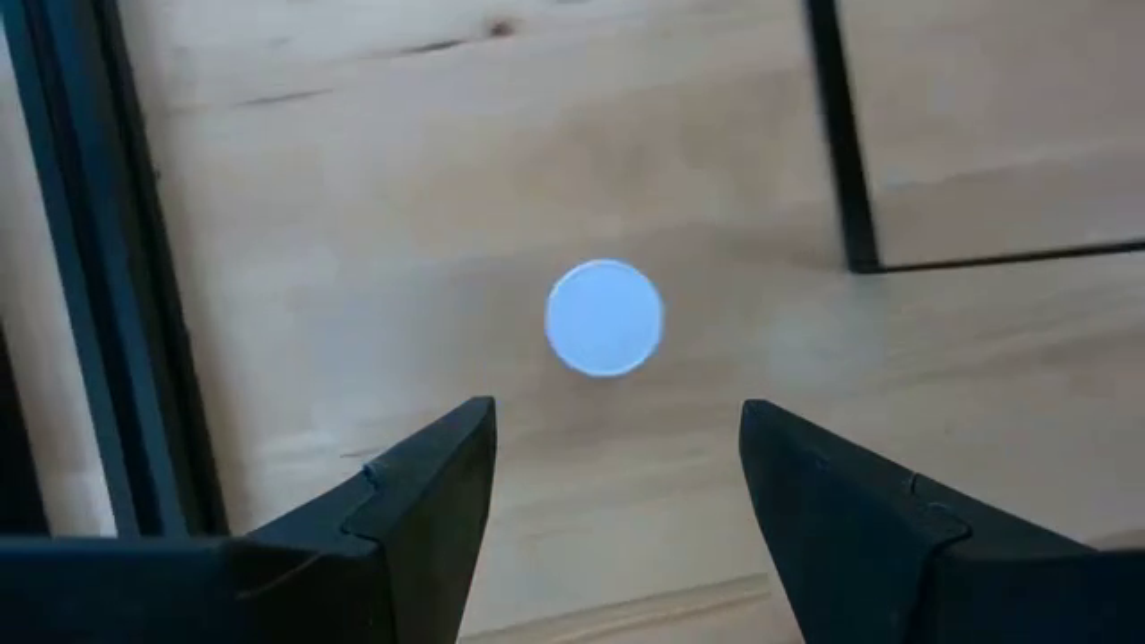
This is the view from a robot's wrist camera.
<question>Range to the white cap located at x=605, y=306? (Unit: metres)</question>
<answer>Maybe 0.132 metres.</answer>
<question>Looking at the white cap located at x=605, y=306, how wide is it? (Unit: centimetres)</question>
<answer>Looks like 2.6 centimetres.</answer>
